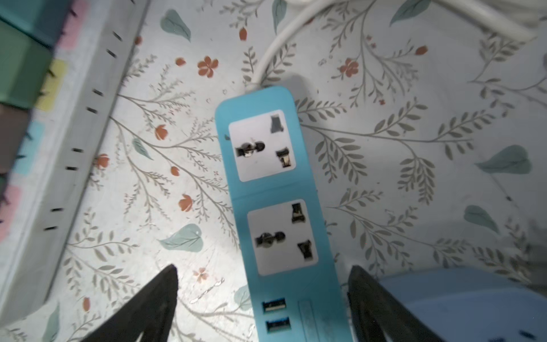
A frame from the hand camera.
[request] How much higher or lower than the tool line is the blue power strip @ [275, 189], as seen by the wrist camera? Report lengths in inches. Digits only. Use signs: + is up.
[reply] +1.1
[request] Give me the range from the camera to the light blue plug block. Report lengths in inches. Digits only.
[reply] 4.0
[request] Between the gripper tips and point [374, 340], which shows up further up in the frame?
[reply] the gripper tips
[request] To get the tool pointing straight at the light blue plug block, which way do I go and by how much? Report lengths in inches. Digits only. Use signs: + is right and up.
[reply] [+1.3, -0.6]
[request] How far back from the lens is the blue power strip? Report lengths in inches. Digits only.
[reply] 4.3
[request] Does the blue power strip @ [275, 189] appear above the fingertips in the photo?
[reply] yes
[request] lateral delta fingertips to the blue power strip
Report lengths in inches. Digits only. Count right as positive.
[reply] +0.3
